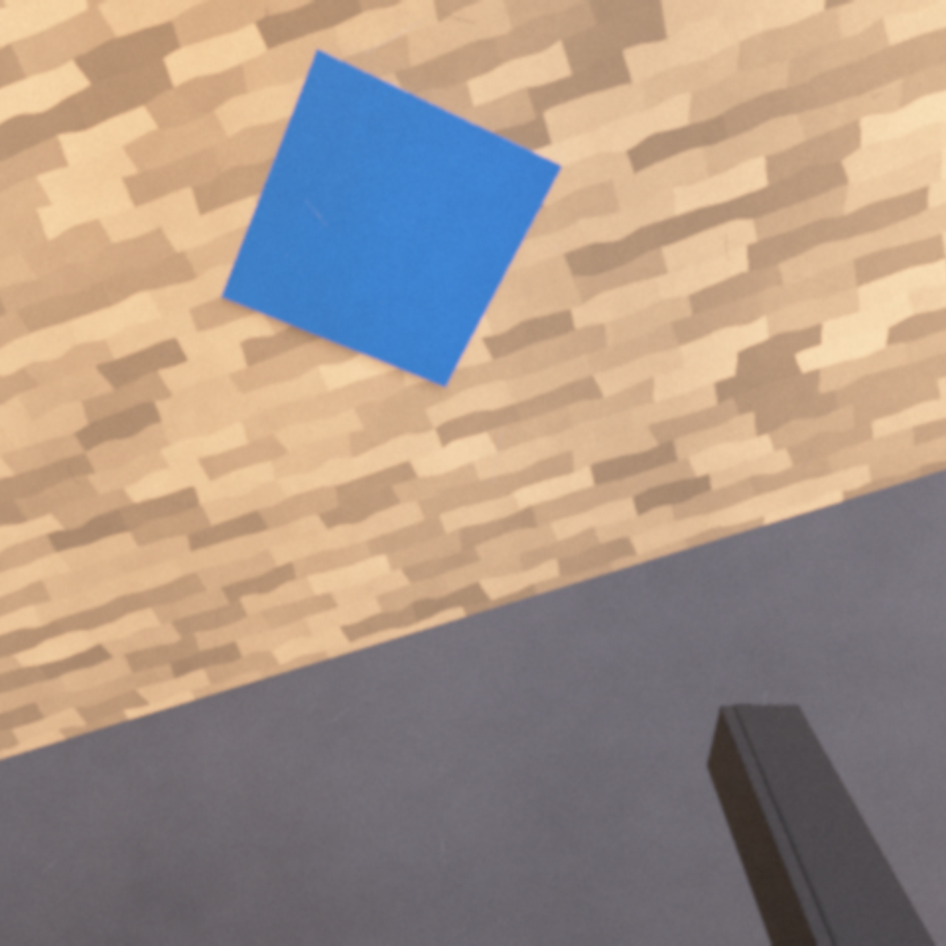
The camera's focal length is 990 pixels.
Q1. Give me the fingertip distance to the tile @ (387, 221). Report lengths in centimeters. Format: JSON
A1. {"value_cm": 21.1}

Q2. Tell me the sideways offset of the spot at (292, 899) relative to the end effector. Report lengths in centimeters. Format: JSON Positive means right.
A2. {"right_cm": -3.7}

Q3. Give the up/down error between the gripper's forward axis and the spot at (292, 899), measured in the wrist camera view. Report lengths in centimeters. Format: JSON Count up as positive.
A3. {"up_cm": -31.9}

